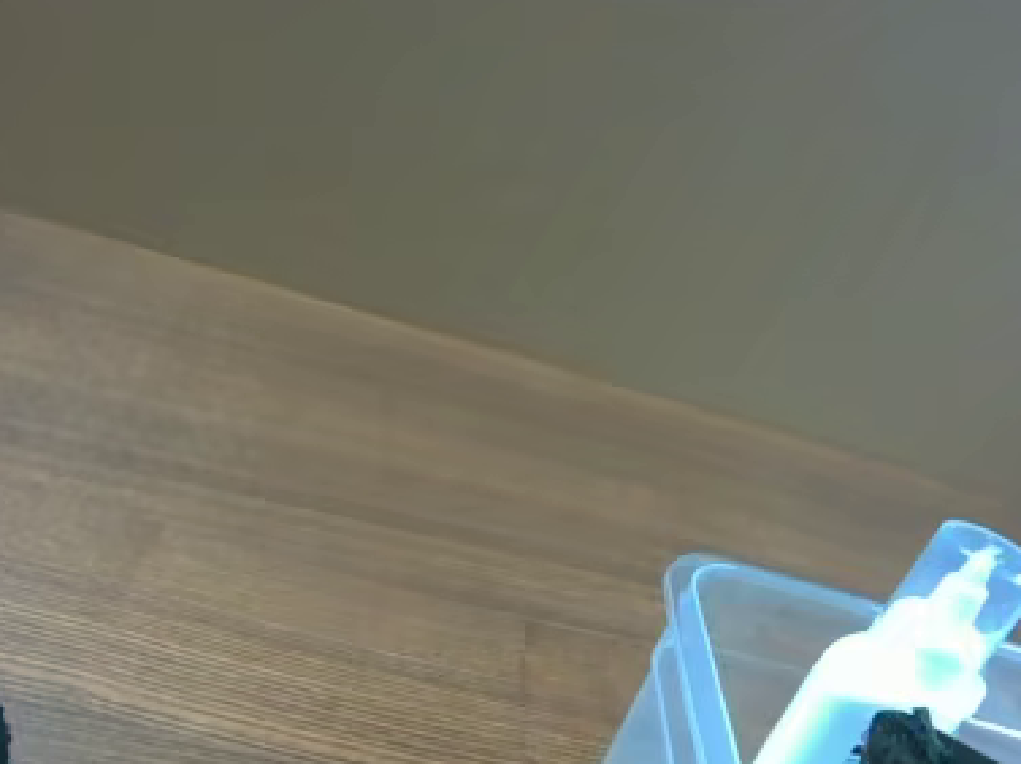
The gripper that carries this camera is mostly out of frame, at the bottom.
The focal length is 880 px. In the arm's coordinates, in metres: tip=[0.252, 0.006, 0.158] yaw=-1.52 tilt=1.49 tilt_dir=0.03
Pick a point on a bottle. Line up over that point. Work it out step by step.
Bottle: at (905, 667)
Going straight down, the gripper lands: below the image
Offset right in the image ≈ 0.123 m
Offset up in the image ≈ 0.083 m
Image right, in the arm's axes = (cos(yaw), sin(yaw)) = (cos(-1.52), sin(-1.52)) = (0.051, -0.999)
Image up, in the arm's axes = (-sin(yaw), cos(yaw)) = (0.999, 0.051)
Move = offset right * image right + offset up * image up = 0.123 * (0.051, -0.999) + 0.083 * (0.999, 0.051) = (0.089, -0.119) m
Goal = tip + move = (0.252, 0.006) + (0.089, -0.119) = (0.341, -0.113) m
Length of the move = sqrt(0.089^2 + (-0.119)^2) = 0.149 m
Already lined up (within 0.02 m)? 0.149 >= 0.02, so no
